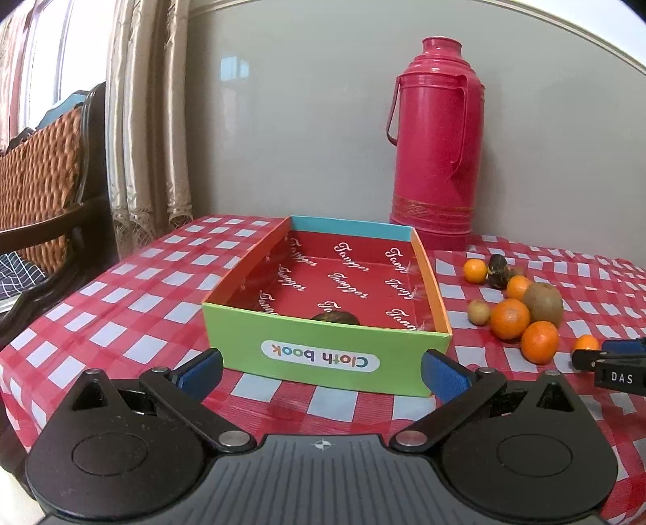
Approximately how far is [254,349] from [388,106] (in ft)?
1.740

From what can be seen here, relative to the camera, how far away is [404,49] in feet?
1.492

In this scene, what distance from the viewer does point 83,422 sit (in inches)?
2.03

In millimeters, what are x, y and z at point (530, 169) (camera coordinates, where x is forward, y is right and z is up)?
(490, 432, 229)

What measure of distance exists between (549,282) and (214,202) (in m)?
0.718

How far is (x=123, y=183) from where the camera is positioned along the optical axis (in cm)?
53.8

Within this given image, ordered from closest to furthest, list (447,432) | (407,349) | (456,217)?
(447,432)
(407,349)
(456,217)

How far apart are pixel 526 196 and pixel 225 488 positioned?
2.243 feet

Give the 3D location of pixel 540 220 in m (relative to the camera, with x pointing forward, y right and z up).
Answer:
(0.525, 0.473, 0.127)

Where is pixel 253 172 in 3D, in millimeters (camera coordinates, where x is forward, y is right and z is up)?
(633, -155, 237)

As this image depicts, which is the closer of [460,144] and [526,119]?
[460,144]

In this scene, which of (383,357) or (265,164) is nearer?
(383,357)

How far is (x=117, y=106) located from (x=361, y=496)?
748 mm

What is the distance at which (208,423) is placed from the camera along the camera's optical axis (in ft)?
0.212

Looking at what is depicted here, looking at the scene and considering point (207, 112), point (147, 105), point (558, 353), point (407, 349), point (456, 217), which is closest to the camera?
point (407, 349)

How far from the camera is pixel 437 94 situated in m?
0.359

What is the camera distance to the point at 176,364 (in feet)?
0.714

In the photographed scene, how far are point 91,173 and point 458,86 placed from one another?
818 mm

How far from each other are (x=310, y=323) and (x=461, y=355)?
0.148m

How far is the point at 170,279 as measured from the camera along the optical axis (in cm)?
34.8

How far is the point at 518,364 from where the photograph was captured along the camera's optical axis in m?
0.223

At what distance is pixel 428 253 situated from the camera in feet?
1.426

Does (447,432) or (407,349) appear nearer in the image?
(447,432)
